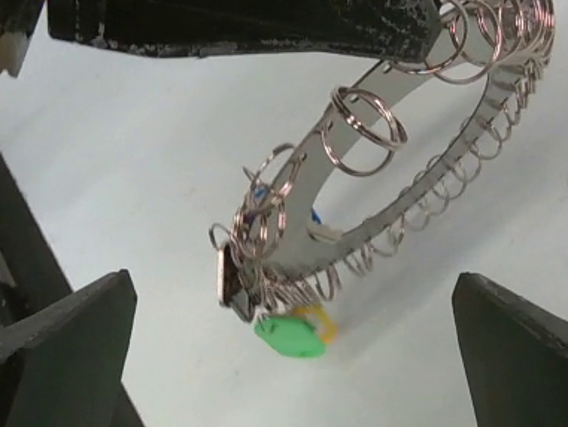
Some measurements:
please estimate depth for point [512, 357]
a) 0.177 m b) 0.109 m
b) 0.109 m

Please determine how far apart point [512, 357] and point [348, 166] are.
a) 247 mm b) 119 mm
a) 247 mm

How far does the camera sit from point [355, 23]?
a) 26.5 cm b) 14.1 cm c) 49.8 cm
b) 14.1 cm

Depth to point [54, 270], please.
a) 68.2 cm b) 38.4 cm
b) 38.4 cm

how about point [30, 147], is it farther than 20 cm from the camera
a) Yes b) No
a) Yes

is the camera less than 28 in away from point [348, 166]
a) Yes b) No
a) Yes

